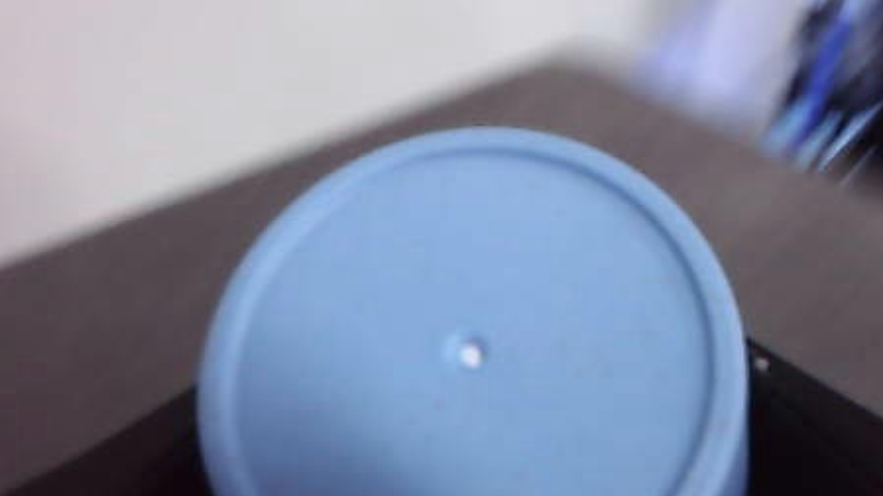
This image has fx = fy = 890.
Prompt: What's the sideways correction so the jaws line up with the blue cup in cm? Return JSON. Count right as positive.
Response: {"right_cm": -0.3}

